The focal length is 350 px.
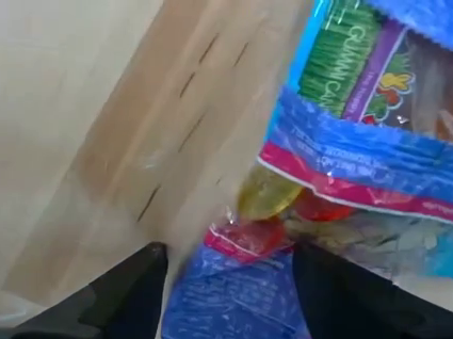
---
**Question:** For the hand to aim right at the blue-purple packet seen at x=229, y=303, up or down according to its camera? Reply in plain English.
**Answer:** Down, in its own frame.

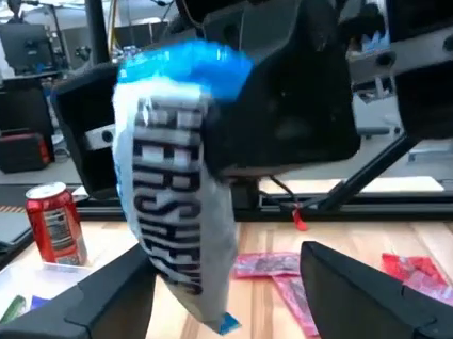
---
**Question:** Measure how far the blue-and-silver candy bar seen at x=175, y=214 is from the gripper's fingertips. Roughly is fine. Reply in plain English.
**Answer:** It measures 40 mm.

